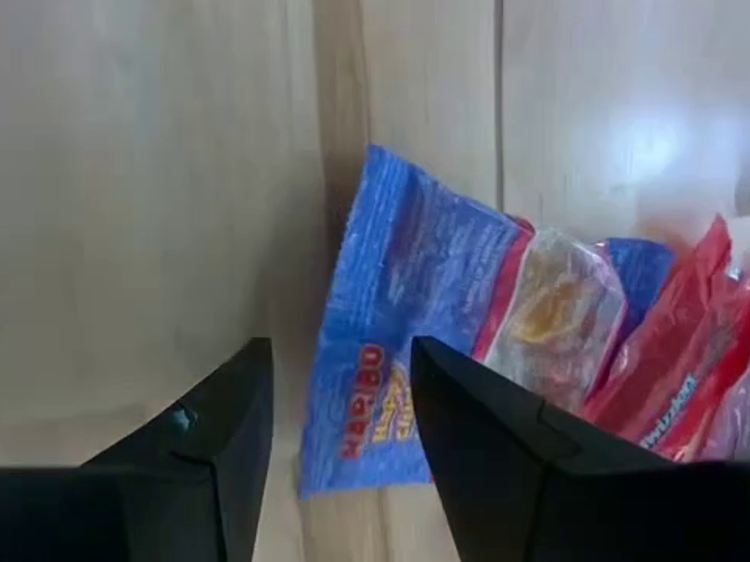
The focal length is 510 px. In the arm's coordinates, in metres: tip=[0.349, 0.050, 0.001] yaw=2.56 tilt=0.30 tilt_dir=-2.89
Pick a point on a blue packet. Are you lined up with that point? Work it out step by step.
Blue packet: pixel (411, 295)
Where the gripper would land: (356, 364)
Error right in the image ≈ 0.013 m
Error up in the image ≈ 0.015 m
Image right, in the arm's axes = (cos(yaw), sin(yaw)) = (cos(2.56), sin(2.56)) = (-0.836, 0.549)
Image up, in the arm's axes = (-sin(yaw), cos(yaw)) = (-0.549, -0.836)
Move = error right * image right + error up * image up = 0.013 * (-0.836, 0.549) + 0.015 * (-0.549, -0.836) = (-0.019, -0.005) m
Goal = tip + move = (0.349, 0.050) + (-0.019, -0.005) = (0.330, 0.045) m
Length of the move = sqrt((-0.019)^2 + (-0.005)^2) = 0.01965 m
Lined up (within 0.02 m)? 0.01965 < 0.02, so yes
